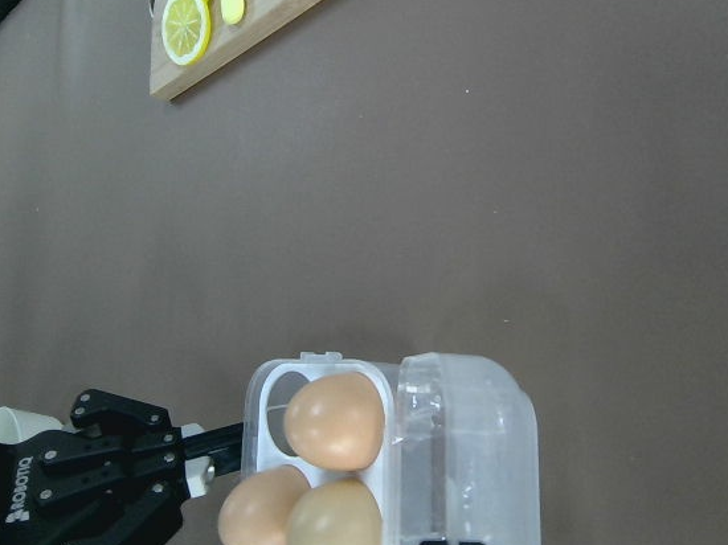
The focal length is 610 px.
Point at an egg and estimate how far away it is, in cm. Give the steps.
Location: (335, 416)
Edge pixels: (285, 421), (384, 421)
Size in the image = 384 − 285 = 99 px
Physical size ≈ 4.3 cm
Distance from the camera = focal length × physical size ÷ size in the image = 610 × 4.3 ÷ 99 = 26.5 cm
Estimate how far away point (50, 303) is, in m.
0.615
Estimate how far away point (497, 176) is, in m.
0.288
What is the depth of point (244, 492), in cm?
28.0
